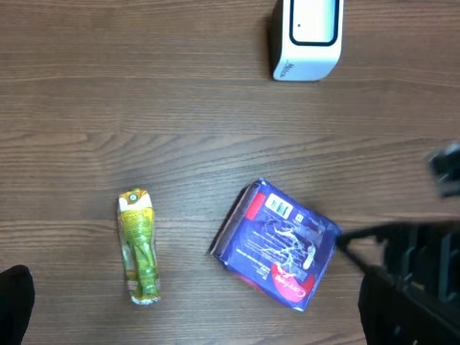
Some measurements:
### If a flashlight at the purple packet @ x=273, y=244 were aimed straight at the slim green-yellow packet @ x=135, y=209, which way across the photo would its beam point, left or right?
Left

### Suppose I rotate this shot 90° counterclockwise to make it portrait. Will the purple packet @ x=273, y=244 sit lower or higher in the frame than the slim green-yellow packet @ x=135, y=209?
Higher

